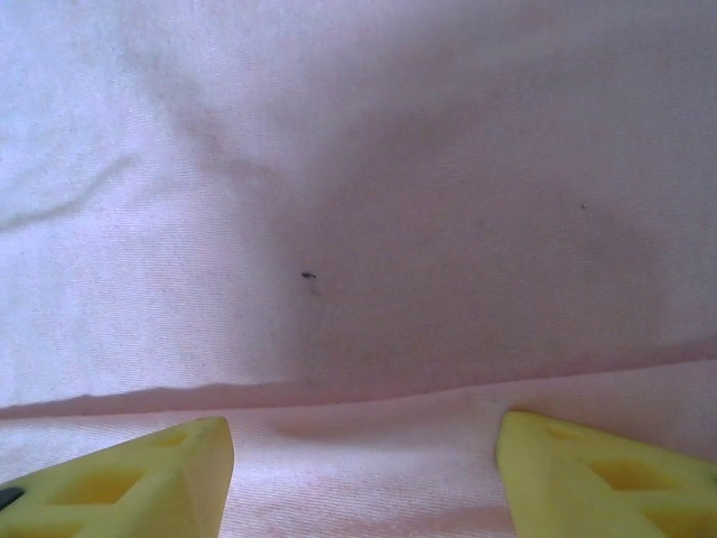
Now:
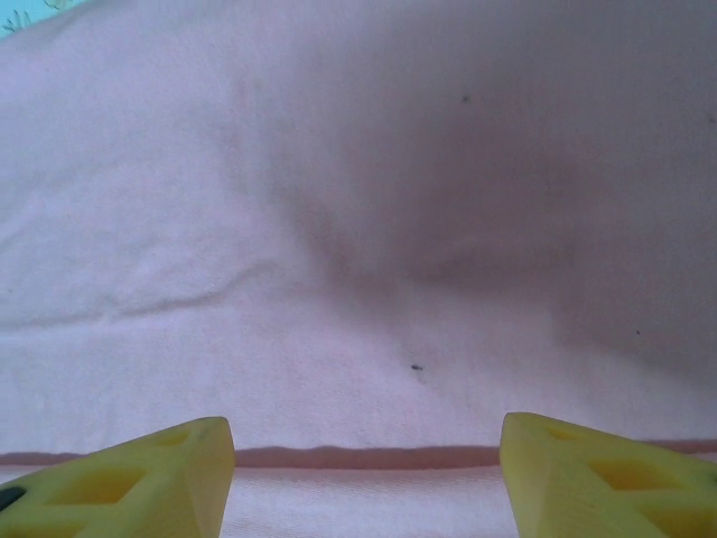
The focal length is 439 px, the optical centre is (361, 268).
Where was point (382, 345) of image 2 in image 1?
[270, 250]
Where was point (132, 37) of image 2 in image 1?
out of view
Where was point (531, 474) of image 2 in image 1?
on the gripper
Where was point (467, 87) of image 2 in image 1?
out of view
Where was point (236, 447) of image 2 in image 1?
[114, 390]
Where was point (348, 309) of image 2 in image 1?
[228, 207]
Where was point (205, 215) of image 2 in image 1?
[53, 102]
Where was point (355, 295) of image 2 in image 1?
[234, 188]
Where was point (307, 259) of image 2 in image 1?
[175, 147]
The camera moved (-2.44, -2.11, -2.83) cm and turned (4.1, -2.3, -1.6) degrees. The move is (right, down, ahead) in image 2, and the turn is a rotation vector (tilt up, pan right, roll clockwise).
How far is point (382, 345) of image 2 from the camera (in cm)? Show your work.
In image 1: (270, 250)
Lens distortion: small
Without the rotation = (270, 250) rotated by (-4.1, 2.3, 1.6) degrees = (288, 279)
Shift in x = 288 − 382 = -94 px
Pixels from centre = 288 − 361 = -73 px
Depth = (focal length × move right − pixels from centre × move ahead) ÷ shift = (439 × (-2.44) − (-73) × (-2.83)) ÷ (-94) = (-1071.16 − 206.59) ÷ (-94) = -1277.75 ÷ (-94) = 13.6 cm
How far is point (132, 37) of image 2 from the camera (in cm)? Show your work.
In image 1: out of view, so can't triangulate
Depth ≈ 16.2 cm
